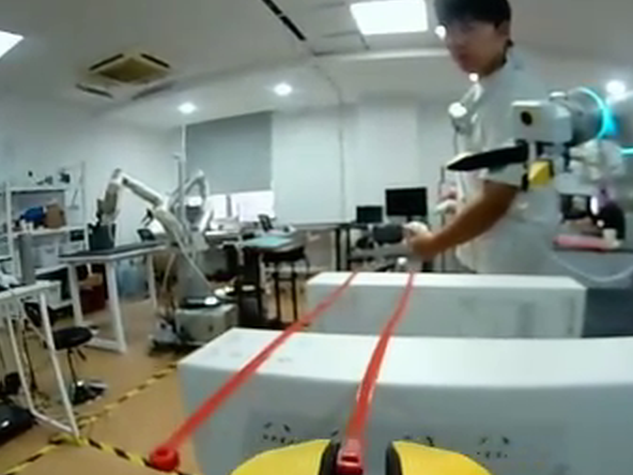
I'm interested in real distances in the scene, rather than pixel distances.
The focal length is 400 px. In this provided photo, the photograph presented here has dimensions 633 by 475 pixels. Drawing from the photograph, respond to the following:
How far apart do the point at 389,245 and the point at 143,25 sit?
2822 mm

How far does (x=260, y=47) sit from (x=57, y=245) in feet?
9.98

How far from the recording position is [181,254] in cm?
279.9

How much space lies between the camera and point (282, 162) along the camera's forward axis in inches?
222.13

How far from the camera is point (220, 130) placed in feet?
19.15

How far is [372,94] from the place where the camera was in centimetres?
512.0

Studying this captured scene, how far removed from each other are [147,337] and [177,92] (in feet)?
9.20

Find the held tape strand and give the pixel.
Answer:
(348,460)

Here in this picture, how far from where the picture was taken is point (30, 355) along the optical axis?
2535mm

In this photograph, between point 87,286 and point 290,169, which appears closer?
point 87,286

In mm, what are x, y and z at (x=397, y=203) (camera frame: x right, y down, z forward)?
(986, -423, 4827)

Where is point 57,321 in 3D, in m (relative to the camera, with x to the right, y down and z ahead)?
(-2.861, 0.831, 3.608)

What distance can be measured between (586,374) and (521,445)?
43 mm

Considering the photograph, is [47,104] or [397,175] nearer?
[47,104]

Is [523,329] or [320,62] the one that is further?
[320,62]

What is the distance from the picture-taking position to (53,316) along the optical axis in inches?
143.83

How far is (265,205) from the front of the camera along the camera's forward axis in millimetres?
5775

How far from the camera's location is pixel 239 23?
3027 mm
